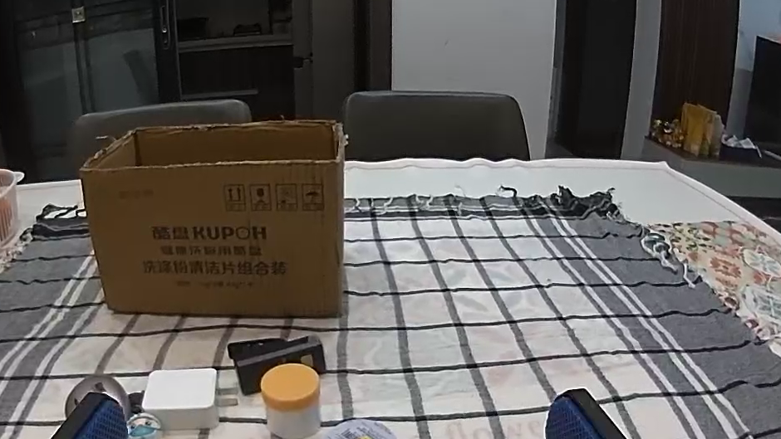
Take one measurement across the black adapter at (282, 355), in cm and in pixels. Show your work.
Actual size ≈ 7.0 cm
Edge pixels: (234, 370), (322, 344)
Size in the image = √((322 - 234)² + (370 - 344)²) = 92 px
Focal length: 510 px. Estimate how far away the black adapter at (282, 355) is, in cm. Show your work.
Distance = focal length × actual size / size in the image = 510 × 7.0 / 92 = 38.8 cm
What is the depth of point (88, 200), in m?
0.42
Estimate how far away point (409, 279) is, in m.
0.53
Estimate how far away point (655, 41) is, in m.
2.33
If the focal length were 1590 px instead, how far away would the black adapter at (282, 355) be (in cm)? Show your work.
Distance = focal length × actual size / size in the image = 1590 × 7.0 / 92 = 121.0 cm
